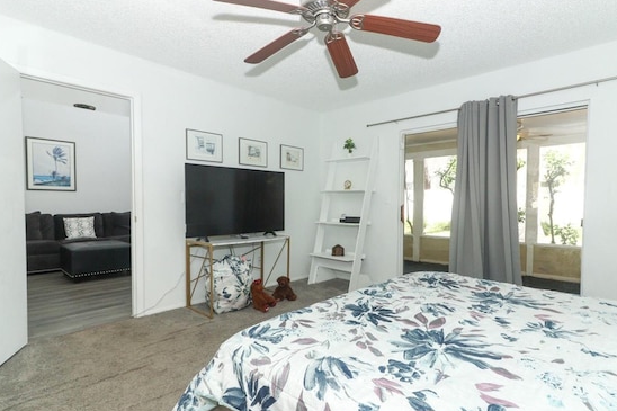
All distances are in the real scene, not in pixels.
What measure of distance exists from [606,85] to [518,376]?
9.42 feet

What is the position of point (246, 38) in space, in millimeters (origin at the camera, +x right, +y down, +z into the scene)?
(-498, -1338, 2691)

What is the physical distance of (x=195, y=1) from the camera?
2208mm

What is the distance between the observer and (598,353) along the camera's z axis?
1.13 meters

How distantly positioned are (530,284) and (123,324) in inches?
192

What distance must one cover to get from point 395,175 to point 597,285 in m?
2.18

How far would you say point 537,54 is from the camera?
2857 mm

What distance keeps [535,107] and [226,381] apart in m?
3.36

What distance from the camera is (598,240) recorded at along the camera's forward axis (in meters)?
2.65

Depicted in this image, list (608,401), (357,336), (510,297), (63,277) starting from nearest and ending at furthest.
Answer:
(608,401)
(357,336)
(510,297)
(63,277)

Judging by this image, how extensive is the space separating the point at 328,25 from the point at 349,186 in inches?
113

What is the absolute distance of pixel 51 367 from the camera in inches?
85.7

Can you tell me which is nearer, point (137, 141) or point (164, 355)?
point (164, 355)

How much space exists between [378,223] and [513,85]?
2.04 meters

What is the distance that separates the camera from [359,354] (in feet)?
3.72

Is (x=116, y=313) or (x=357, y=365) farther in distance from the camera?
(x=116, y=313)

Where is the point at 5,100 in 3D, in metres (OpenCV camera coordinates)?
(-2.06, -0.71, 2.32)

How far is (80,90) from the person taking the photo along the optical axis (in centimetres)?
291

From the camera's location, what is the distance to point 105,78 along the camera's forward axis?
294cm

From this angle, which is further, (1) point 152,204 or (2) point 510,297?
(1) point 152,204

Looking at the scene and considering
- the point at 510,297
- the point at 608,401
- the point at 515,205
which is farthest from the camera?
the point at 515,205

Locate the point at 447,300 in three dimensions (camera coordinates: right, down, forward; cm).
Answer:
(75, 51, 173)

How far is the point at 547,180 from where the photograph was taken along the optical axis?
15.4ft
